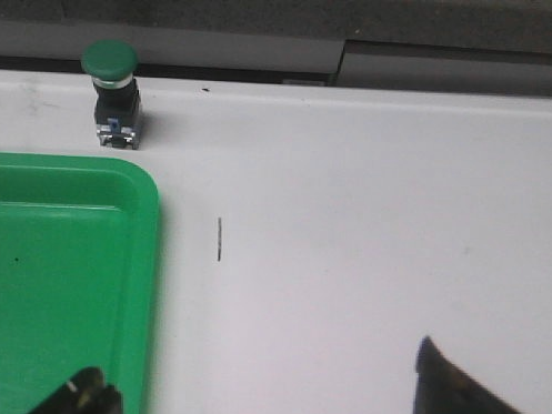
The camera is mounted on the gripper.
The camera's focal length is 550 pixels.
Find the true width of the green button at x=109, y=60. (in centimeters)
Answer:
3.7
How far does the green tray at x=28, y=250 lie from the point of view of this shot in centimeters?
Answer:
37.5
